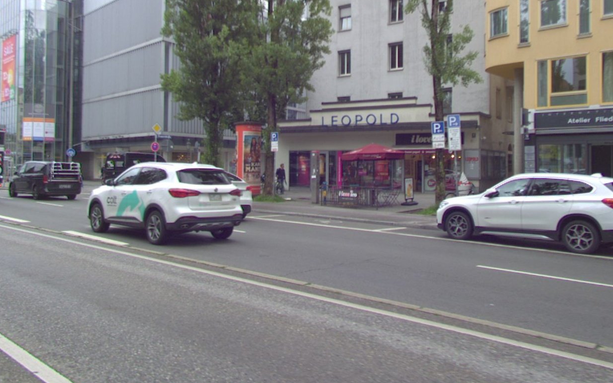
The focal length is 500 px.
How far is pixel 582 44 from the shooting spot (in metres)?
20.1

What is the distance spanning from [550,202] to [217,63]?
1951 cm

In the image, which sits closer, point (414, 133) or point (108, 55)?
point (414, 133)

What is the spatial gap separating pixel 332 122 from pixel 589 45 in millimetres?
15069

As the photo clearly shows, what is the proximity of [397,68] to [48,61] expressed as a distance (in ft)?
135

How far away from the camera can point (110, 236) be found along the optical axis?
11371 mm

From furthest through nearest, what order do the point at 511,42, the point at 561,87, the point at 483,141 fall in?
the point at 483,141
the point at 561,87
the point at 511,42

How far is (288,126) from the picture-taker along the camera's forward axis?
3412 centimetres

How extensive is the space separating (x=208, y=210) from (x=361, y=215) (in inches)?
366

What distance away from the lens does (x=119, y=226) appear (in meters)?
11.2

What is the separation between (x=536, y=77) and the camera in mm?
21447

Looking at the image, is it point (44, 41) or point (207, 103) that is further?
point (44, 41)

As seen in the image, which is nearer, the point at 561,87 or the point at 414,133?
the point at 561,87

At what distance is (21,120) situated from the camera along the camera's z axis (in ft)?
165

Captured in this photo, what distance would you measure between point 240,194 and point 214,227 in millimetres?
890

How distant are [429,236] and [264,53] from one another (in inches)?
517

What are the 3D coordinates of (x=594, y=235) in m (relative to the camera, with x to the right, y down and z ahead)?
(5.80, 0.85, 10.15)

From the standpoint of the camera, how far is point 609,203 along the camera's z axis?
32.1 ft

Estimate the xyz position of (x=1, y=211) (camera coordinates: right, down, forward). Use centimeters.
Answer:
(-1130, 70, 1841)

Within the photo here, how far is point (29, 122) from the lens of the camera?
50.2 meters

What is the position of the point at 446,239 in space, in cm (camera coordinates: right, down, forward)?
(334, 111, 1206)

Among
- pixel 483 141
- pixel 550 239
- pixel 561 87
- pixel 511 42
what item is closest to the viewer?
pixel 550 239

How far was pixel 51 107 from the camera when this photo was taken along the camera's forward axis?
51.0m
